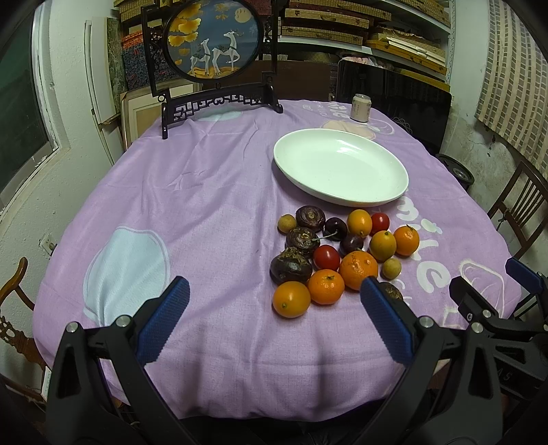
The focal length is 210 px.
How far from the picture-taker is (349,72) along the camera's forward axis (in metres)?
1.001

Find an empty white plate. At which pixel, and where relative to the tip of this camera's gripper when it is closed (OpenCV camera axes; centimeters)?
(341, 168), offset (12.9, -12.9, 25.2)

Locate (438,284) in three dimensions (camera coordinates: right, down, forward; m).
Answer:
(0.220, 0.089, 0.207)

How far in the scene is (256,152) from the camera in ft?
1.381

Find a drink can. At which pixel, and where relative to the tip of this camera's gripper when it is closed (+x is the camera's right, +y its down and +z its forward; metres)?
[360,108], offset (0.284, -0.391, 0.448)

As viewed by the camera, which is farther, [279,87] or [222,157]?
[279,87]

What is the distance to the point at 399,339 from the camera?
0.200 ft

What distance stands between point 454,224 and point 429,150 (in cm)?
145.8

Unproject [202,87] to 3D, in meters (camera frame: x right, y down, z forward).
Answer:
(-0.449, -0.814, 1.085)

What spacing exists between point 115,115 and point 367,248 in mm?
1706

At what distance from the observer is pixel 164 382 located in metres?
0.129

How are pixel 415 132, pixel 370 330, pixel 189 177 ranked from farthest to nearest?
pixel 415 132 > pixel 189 177 > pixel 370 330

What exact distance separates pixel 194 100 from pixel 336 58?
110.7cm

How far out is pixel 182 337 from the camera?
0.166 metres

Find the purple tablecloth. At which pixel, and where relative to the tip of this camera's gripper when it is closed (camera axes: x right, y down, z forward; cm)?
(206, 205), offset (-10.1, -5.2, 17.3)

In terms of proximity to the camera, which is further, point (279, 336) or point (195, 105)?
point (195, 105)

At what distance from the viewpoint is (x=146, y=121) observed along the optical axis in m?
1.153

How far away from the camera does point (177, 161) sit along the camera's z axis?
0.404 metres

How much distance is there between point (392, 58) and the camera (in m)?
0.967

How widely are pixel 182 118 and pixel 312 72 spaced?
95.2 cm
